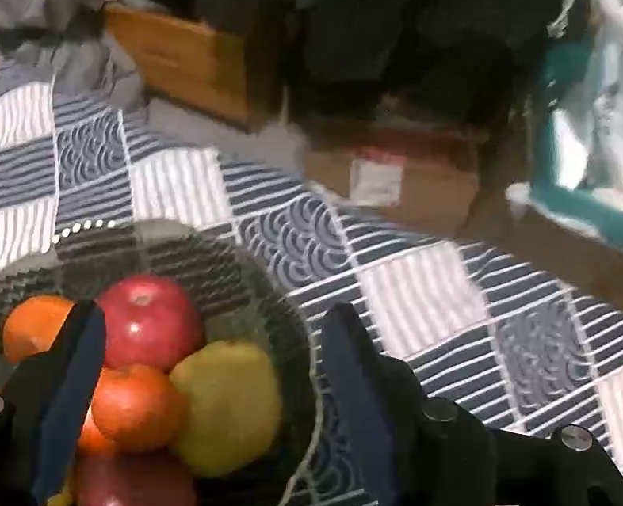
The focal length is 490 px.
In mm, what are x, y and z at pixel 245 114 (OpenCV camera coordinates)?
(-119, -254, 869)

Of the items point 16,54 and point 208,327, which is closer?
point 208,327

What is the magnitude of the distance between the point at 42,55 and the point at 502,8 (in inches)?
29.16

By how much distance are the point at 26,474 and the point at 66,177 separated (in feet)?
1.271

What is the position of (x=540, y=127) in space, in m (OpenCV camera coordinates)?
(0.266, -0.131, 0.501)

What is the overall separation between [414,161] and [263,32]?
32.9cm

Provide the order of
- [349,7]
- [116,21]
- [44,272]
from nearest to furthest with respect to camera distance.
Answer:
[44,272] → [349,7] → [116,21]

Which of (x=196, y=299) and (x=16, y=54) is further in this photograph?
(x=16, y=54)

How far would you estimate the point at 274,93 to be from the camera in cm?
89.0

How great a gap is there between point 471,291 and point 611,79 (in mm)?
311

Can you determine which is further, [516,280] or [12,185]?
[12,185]

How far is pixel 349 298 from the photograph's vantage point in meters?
0.337

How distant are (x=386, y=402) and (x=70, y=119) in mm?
434

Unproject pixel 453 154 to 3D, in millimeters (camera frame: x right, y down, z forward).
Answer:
(224, -145, 726)

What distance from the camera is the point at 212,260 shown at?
35.2 cm

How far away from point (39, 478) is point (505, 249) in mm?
554

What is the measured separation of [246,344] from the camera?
0.912 feet

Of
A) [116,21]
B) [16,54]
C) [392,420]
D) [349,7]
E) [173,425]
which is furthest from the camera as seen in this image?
[116,21]

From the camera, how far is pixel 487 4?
50.0cm

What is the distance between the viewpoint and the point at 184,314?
0.289 m

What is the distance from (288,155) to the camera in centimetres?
90.7

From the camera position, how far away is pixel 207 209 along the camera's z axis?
373mm

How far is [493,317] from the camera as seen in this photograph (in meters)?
0.329
